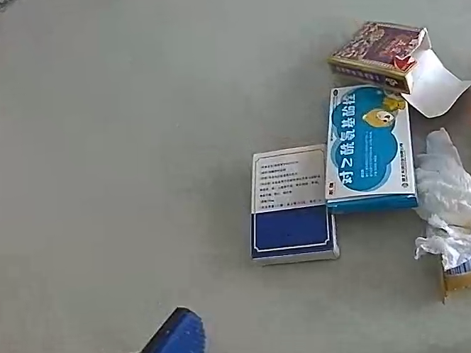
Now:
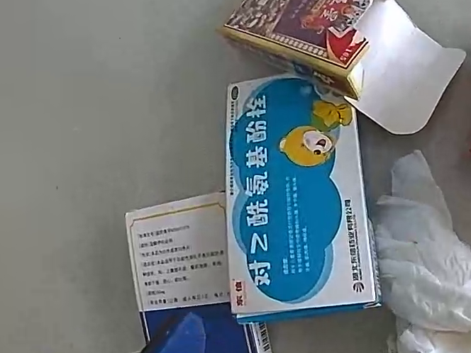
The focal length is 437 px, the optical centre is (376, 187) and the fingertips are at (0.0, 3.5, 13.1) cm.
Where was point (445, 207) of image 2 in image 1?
[457, 156]
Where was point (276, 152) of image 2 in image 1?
[360, 120]
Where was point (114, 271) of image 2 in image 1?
[230, 199]
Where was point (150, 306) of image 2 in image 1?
[261, 210]
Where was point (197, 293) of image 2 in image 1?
[297, 200]
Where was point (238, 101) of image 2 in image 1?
[337, 96]
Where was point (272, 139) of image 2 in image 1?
[358, 114]
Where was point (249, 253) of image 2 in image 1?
[340, 167]
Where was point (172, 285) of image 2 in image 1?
[280, 196]
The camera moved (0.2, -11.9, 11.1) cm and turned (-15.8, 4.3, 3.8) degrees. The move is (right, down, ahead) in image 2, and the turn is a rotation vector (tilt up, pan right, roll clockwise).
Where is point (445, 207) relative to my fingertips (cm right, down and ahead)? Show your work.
In image 1: (457, 156)
Lens distortion: small
With the camera's turn undone = (457, 156) rotated by (15.8, -4.3, -3.8) degrees = (421, 26)
Parallax in y = 26 - 207 = -181 px
Pixels from centre = 26 - 187 = -161 px
Depth = (focal length × move down - pixels from centre × move ahead) / parallax = (437 × (-11.9) - (-161) × 11.1) / (-181) = (-5200.3 - (-1787.1)) / (-181) = -3413.2 / (-181) = 18.9 cm
Right of the camera = (x - centre x) × depth / focal length = (445 - 376) × 18.9 / 437 = 3.0 cm
Down from the camera = (y - centre y) × depth / focal length = (207 - 187) × 18.9 / 437 = 0.9 cm
From the fingertips = (right, down, depth) - fingertips = (3.0, 0.9, 18.9) - (0.0, 3.5, 13.1) = (3.0, -2.6, 5.8) cm
Between the fingers? no
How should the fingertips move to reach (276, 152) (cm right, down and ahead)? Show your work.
In image 1: (360, 120)
Lens distortion: small
With the camera's turn undone = (360, 120) rotated by (15.8, -4.3, -3.8) degrees = (315, -11)
Parallax in y = -11 - 152 = -163 px
Pixels from centre = -11 - 187 = -198 px
Depth = (focal length × move down - pixels from centre × move ahead) / parallax = (437 × (-11.9) - (-198) × 11.1) / (-163) = (-5200.3 - (-2197.8)) / (-163) = -3002.5 / (-163) = 18.4 cm
Right of the camera = (x - centre x) × depth / focal length = (276 - 376) × 18.4 / 437 = -4.2 cm
Down from the camera = (y - centre y) × depth / focal length = (152 - 187) × 18.4 / 437 = -1.5 cm
From the fingertips = (right, down, depth) - fingertips = (-4.2, -1.5, 18.4) - (0.0, 3.5, 13.1) = (-4.2, -5.0, 5.3) cm
Between the fingers? no
